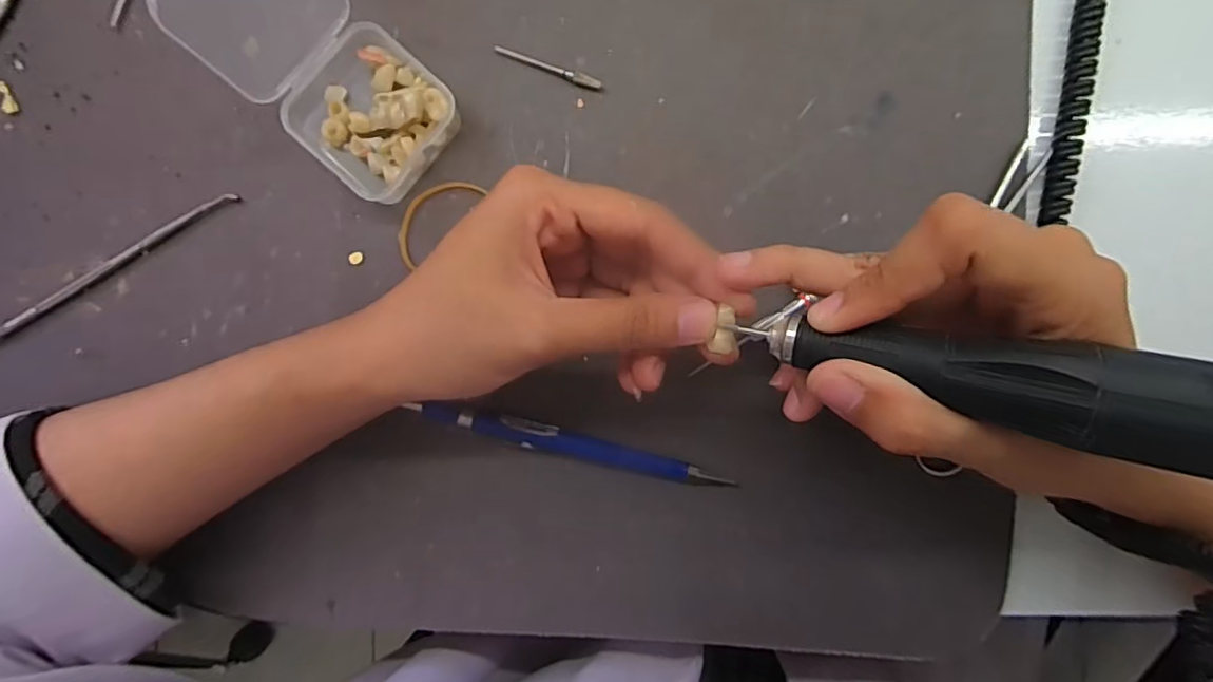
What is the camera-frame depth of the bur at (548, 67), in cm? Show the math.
Edges: (494, 51), (602, 87)
Physical size across the line of sight ~ 4.8 cm
Size in the image = sqrt((602 - 494)**2 + (87 - 51)**2) = 114 px
Focal length ~ 590 px
Depth = focal length * physical size / size in the image = 590 * 4.8 / 114 = 24.8 cm
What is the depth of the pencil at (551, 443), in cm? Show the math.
Edges: (409, 405), (736, 486)
Physical size across the line of sight ~ 13.8 cm
Size in the image = sqrt((736 - 409)**2 + (486 - 405)**2) = 337 px
Depth = focal length * physical size / size in the image = 590 * 13.8 / 337 = 24.2 cm
